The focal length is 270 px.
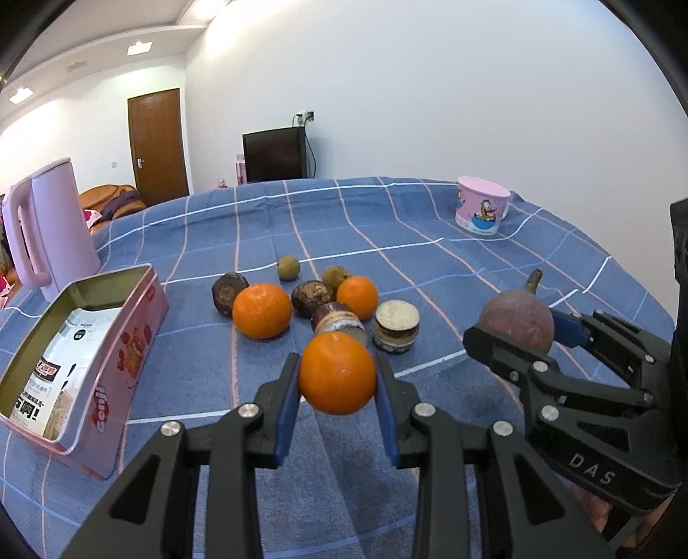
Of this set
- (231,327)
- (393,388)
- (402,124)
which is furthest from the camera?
(402,124)

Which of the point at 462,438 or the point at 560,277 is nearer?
the point at 462,438

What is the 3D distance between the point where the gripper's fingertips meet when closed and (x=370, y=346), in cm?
7.0

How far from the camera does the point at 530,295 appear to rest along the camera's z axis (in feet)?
0.37

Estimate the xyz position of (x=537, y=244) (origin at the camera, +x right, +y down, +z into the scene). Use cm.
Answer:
(34.6, -8.5, 34.9)

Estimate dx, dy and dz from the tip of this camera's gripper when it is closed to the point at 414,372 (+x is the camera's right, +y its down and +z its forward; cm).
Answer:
(5.5, 2.0, 4.2)

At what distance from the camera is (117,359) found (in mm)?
136

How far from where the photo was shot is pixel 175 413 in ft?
0.45

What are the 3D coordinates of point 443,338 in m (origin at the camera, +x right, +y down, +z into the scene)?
(0.087, 0.036, 0.199)

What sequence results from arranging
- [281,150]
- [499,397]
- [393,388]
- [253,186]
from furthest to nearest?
[281,150] > [253,186] > [499,397] > [393,388]

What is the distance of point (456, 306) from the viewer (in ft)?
0.76

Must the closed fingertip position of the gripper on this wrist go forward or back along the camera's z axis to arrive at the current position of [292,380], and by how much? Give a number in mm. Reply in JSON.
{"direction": "back", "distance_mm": 34}

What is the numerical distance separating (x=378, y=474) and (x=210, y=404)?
11.2 centimetres

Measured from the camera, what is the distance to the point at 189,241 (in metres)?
0.36

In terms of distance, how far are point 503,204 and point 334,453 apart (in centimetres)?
44.7

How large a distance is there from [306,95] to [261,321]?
5.942 ft

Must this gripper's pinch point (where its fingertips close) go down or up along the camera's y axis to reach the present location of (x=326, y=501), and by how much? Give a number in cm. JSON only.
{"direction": "down", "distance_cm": 6.8}

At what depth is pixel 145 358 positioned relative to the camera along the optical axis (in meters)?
0.18

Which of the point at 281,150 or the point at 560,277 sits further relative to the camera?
the point at 281,150

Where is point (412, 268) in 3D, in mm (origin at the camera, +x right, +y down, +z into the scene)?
(87, -29, 292)

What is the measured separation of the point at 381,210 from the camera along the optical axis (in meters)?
0.44

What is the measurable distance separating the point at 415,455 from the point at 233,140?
2.92 metres

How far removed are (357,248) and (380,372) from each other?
0.25m

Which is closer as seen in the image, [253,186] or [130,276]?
[130,276]

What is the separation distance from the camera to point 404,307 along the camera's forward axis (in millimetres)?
190

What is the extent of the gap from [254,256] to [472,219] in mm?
358

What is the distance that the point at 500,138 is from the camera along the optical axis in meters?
0.79
